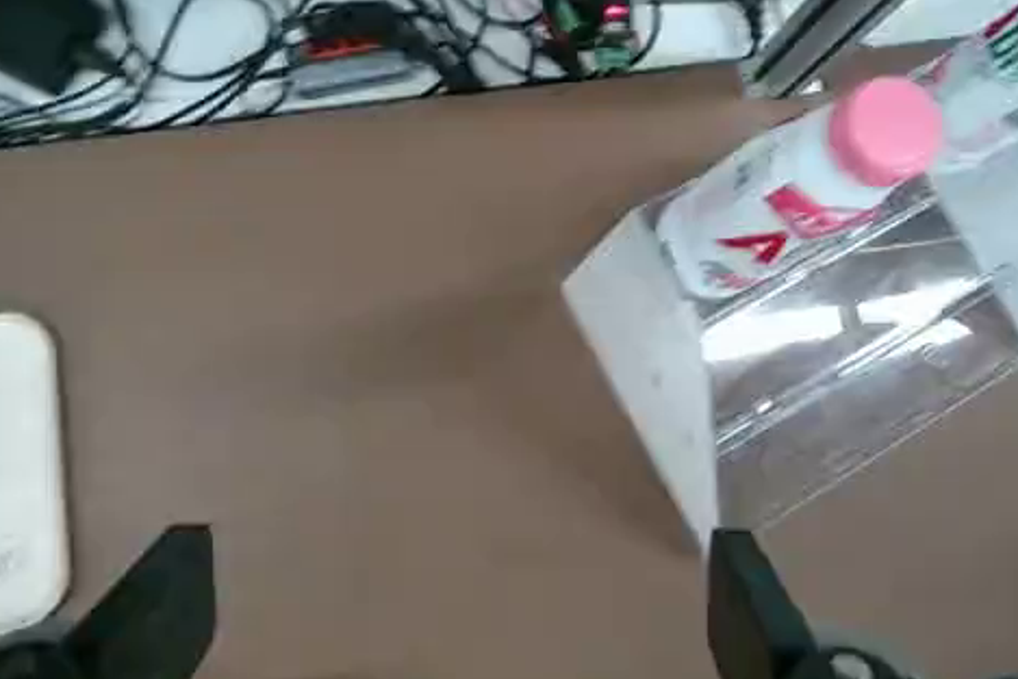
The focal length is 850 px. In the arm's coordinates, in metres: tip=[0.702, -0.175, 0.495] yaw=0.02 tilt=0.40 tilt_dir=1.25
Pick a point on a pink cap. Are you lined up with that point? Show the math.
Pink cap: pixel (886, 124)
Where the gripper would land: (421, 496)
Error right in the image ~ 0.162 m
Error up in the image ~ 0.139 m
Image right, in the arm's axes = (cos(yaw), sin(yaw)) = (cos(0.02), sin(0.02)) = (1.000, 0.020)
Image up, in the arm's axes = (-sin(yaw), cos(yaw)) = (-0.020, 1.000)
Move = error right * image right + error up * image up = 0.162 * (1.000, 0.020) + 0.139 * (-0.020, 1.000) = (0.159, 0.142) m
Goal = tip + move = (0.702, -0.175) + (0.159, 0.142) = (0.861, -0.033) m
Length of the move = sqrt(0.159**2 + 0.142**2) = 0.213 m
Lined up (within 0.02 m)? 0.213 >= 0.02, so no
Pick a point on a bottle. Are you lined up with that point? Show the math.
Bottle: pixel (819, 174)
Where the gripper would land: (421, 496)
Error right in the image ~ 0.147 m
Error up in the image ~ 0.127 m
Image right, in the arm's axes = (cos(yaw), sin(yaw)) = (cos(0.02), sin(0.02)) = (1.000, 0.020)
Image up, in the arm's axes = (-sin(yaw), cos(yaw)) = (-0.020, 1.000)
Move = error right * image right + error up * image up = 0.147 * (1.000, 0.020) + 0.127 * (-0.020, 1.000) = (0.144, 0.130) m
Goal = tip + move = (0.702, -0.175) + (0.144, 0.130) = (0.846, -0.045) m
Length of the move = sqrt(0.144**2 + 0.130**2) = 0.194 m
Lined up (within 0.02 m)? 0.194 >= 0.02, so no
